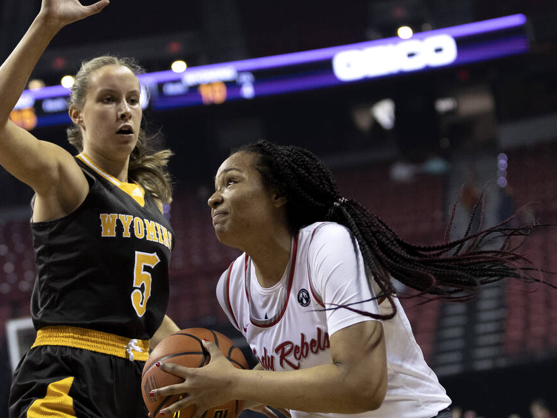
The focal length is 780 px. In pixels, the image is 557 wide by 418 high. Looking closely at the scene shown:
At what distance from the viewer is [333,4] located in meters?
18.5

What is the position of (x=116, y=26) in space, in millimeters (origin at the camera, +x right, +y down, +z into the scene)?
(-3800, -4288, 18003)

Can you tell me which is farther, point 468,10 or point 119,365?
point 468,10

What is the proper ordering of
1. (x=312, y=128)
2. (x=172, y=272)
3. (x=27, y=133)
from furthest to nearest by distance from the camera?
(x=312, y=128) > (x=172, y=272) > (x=27, y=133)

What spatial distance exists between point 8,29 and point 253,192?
16.5 meters

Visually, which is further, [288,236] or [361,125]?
[361,125]

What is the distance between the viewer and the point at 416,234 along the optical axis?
14.5 meters

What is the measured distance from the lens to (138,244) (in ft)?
9.24

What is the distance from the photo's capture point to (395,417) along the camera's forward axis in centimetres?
246

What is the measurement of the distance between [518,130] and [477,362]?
316 inches

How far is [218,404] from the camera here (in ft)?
7.16

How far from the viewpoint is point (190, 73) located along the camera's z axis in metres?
14.9

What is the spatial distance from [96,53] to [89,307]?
15409mm

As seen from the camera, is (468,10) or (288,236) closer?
(288,236)

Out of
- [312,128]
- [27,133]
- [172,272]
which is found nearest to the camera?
[27,133]

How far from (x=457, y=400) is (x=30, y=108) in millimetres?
9601

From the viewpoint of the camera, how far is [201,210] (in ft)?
54.4

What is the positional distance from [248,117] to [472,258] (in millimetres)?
15038

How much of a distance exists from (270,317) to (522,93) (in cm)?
1576

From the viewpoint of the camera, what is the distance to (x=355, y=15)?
59.5 ft

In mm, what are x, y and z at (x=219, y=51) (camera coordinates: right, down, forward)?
(-1295, -3439, 16878)

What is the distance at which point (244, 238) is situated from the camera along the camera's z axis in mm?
2551

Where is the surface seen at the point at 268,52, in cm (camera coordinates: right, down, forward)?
(-21, -318, 1574)
